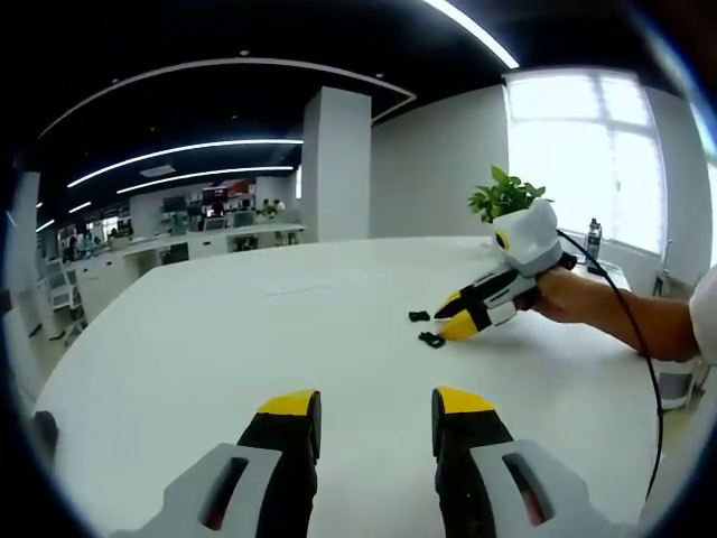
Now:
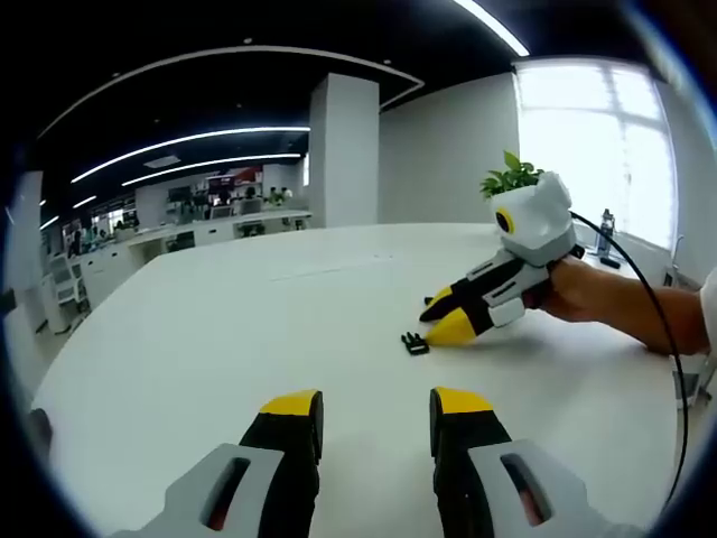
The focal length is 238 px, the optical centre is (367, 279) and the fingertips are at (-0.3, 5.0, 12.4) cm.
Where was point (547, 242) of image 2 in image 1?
[534, 258]
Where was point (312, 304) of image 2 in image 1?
[308, 317]
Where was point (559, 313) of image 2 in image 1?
[549, 314]
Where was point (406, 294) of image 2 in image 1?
[399, 305]
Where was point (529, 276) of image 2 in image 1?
[520, 284]
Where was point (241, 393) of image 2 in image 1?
[239, 398]
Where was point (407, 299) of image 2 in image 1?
[400, 310]
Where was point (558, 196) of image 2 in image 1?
[546, 219]
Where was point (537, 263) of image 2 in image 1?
[526, 274]
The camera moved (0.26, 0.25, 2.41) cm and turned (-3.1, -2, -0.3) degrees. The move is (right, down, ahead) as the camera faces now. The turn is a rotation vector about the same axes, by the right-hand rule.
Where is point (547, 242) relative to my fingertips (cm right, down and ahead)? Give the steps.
Match in image 1: (534, 258)
Lens distortion: too large to triangulate
Estimated depth ≈ 15.5 cm
Right of the camera ≈ 15.0 cm
Down from the camera ≈ -3.1 cm
Offset = (right, down, depth) − fingertips = (15.0, -3.1, 15.5) − (-0.3, 5.0, 12.4) = (15.3, -8.1, 3.1) cm
Between the fingers? no
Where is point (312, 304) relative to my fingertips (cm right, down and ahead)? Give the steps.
Match in image 1: (308, 317)
Lens distortion: small
With the camera's turn undone = (308, 317) rotated by (3.1, 2, 0.3) degrees = (317, 303)
Parallax in x = 317 − 312 = 5 px, too small to triangulate
Estimated depth ≈ 28.9 cm
Right of the camera ≈ -6.9 cm
Down from the camera ≈ 3.1 cm
Offset = (right, down, depth) − fingertips = (-6.9, 3.1, 28.9) − (-0.3, 5.0, 12.4) = (-6.6, -1.9, 16.5) cm
Between the fingers? no
